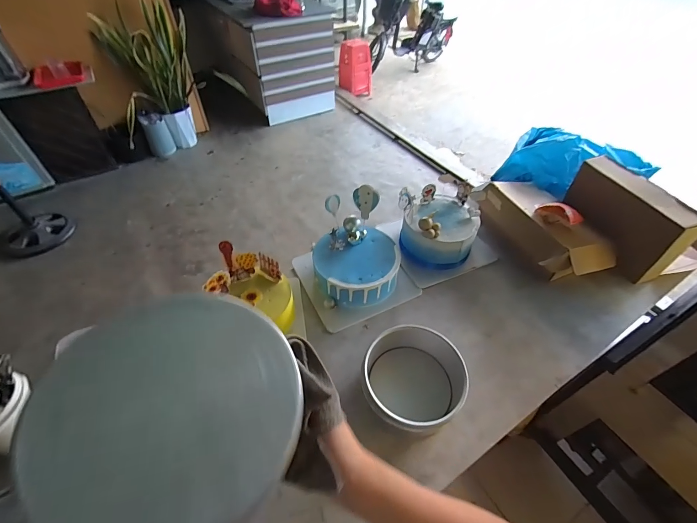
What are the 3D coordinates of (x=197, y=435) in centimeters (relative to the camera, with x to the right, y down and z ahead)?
(-11.0, 12.7, 24.1)

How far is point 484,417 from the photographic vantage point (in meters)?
0.651

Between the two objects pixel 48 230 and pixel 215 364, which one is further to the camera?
pixel 48 230

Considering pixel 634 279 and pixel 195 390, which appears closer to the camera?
pixel 195 390

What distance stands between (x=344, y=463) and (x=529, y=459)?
115.5 centimetres

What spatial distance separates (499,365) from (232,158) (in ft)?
8.126

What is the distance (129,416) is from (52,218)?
8.349 ft

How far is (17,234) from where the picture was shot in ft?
6.339

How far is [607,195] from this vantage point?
0.892 metres

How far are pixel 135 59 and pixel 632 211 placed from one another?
2858 mm

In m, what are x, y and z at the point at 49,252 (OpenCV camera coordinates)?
(-1.742, -0.056, 1.921)

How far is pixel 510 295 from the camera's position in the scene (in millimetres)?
848

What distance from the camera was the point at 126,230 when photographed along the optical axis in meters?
2.079

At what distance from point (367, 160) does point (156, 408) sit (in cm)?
260.2

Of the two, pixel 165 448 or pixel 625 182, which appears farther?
pixel 625 182

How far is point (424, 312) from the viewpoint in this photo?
0.805 m

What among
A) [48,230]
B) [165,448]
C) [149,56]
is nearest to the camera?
[165,448]

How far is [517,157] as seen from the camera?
1.069m

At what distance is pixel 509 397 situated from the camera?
676 millimetres

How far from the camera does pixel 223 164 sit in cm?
255.5

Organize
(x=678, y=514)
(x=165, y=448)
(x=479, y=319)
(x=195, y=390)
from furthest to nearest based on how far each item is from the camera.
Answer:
1. (x=678, y=514)
2. (x=479, y=319)
3. (x=195, y=390)
4. (x=165, y=448)

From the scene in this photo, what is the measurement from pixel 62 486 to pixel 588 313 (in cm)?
98.5

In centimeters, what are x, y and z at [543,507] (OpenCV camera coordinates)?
(62.6, 78.9, 106.2)
